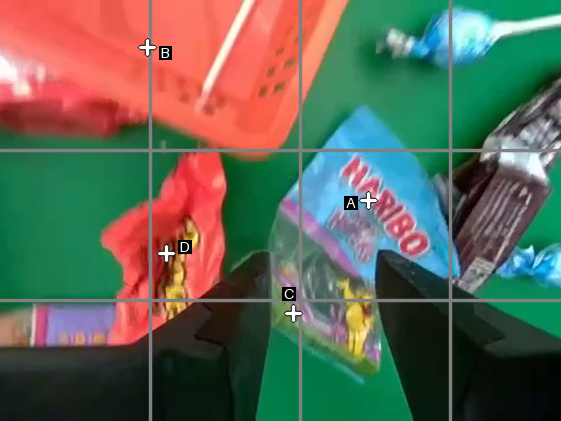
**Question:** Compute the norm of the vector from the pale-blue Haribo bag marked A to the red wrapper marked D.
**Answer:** 0.077m

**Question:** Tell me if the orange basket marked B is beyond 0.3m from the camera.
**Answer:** no

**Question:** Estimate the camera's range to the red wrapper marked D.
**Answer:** 0.136m

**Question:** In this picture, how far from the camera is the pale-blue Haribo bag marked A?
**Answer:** 0.142m

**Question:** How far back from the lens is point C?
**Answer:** 0.142m

